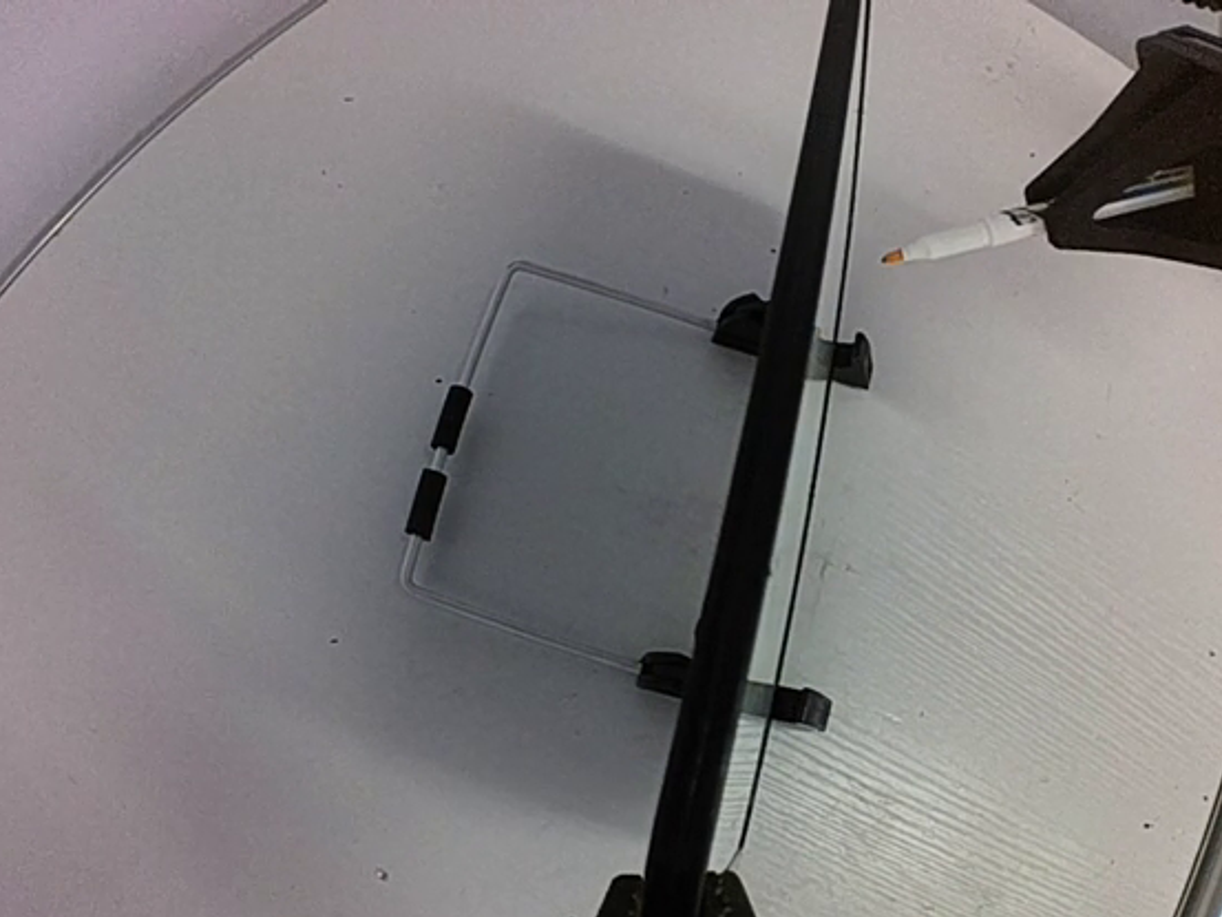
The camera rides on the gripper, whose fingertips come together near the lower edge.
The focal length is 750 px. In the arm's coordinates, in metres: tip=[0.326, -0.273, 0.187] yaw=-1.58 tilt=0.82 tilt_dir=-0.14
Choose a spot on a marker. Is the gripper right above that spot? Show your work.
Marker: pixel (1170, 186)
Where the gripper would land: (683, 897)
Gap right in the image ≈ 0.158 m
Gap up in the image ≈ 0.181 m
Image right, in the arm's axes = (cos(yaw), sin(yaw)) = (cos(-1.58), sin(-1.58)) = (-0.009, -1.000)
Image up, in the arm's axes = (-sin(yaw), cos(yaw)) = (1.000, -0.009)
Move = gap right × image right + gap up × image up = 0.158 × (-0.009, -1.000) + 0.181 × (1.000, -0.009) = (0.180, -0.160) m
Target = tip + move = (0.326, -0.273) + (0.180, -0.160) = (0.506, -0.433) m
Distance to move = √(0.180² + (-0.160)²) = 0.241 m
Lined up (within 0.02 m)? 0.241 ≥ 0.02, so no
